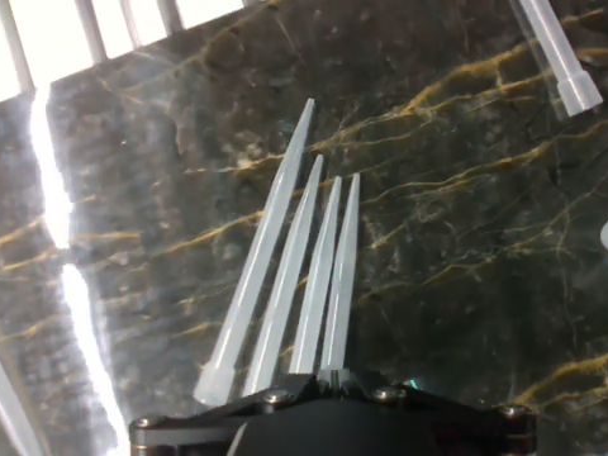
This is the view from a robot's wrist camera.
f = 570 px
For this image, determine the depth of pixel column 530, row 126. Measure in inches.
Approx. 10.3 inches.
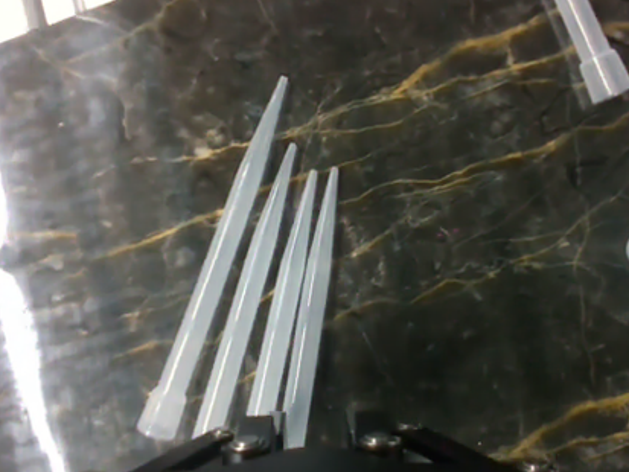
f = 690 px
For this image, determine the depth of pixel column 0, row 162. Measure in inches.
Approx. 11.2 inches.
